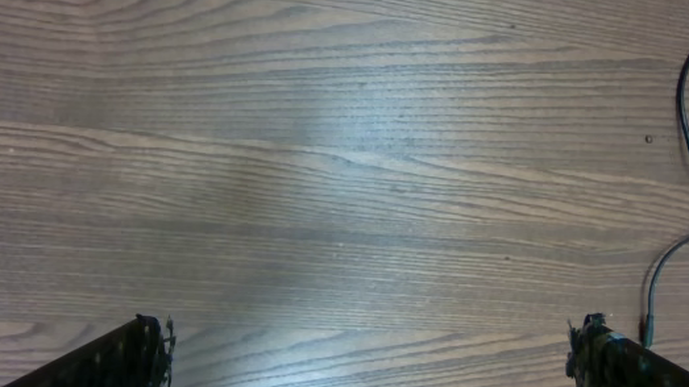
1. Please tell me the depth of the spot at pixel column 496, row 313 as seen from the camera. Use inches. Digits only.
16
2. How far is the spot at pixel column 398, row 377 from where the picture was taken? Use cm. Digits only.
40
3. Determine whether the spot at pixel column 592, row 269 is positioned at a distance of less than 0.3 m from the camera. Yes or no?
no
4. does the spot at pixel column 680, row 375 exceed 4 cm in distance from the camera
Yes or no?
yes
